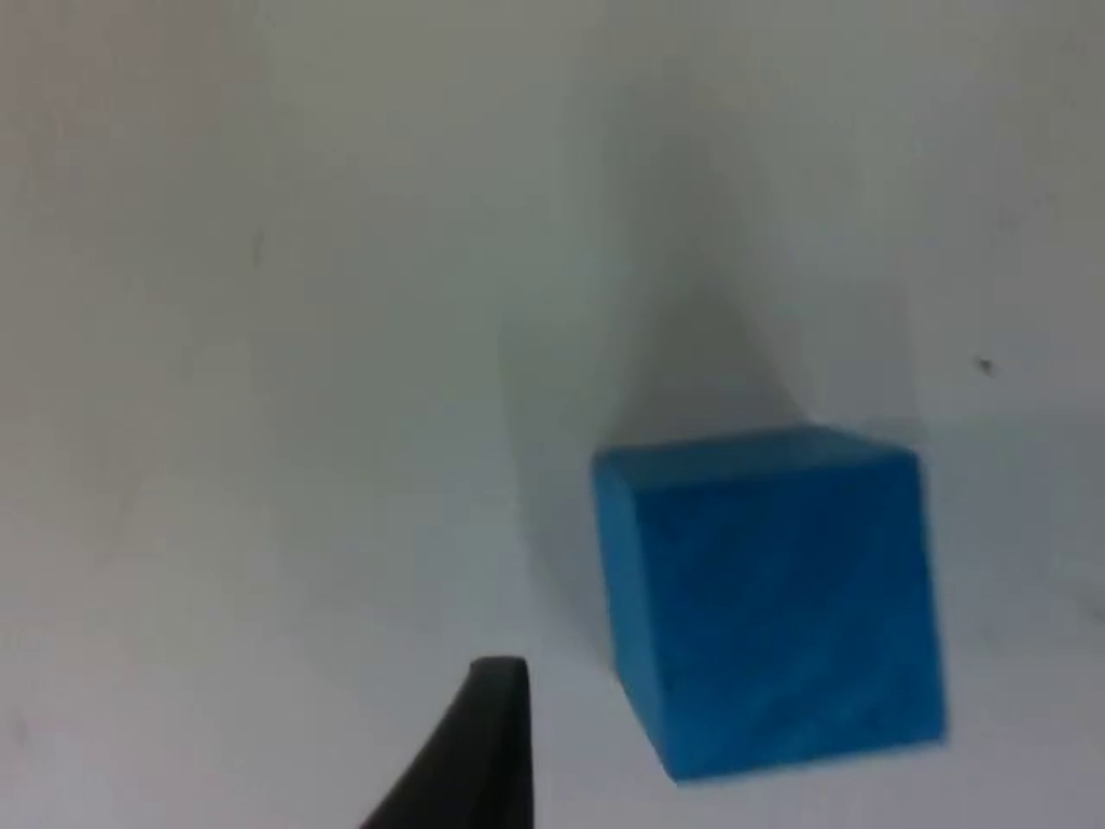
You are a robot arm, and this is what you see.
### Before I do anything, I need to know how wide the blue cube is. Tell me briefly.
Around 6.3 cm across.

